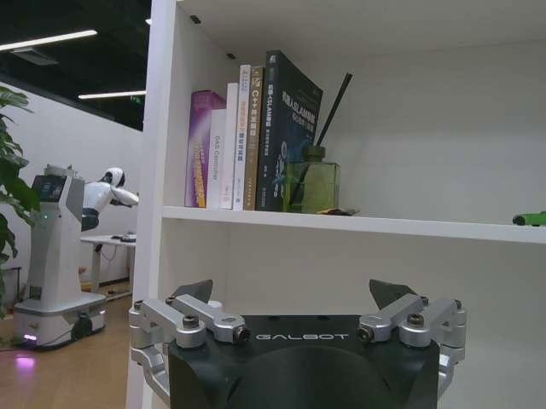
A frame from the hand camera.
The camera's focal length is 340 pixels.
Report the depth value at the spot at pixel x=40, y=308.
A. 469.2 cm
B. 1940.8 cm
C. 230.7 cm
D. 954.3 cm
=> C
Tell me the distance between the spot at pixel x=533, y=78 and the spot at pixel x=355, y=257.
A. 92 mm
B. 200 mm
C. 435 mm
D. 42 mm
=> C
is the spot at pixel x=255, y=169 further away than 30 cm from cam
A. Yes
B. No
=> A
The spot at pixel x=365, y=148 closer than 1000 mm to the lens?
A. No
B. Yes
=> B
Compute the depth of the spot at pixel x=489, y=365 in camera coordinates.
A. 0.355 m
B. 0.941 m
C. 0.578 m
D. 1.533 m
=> C
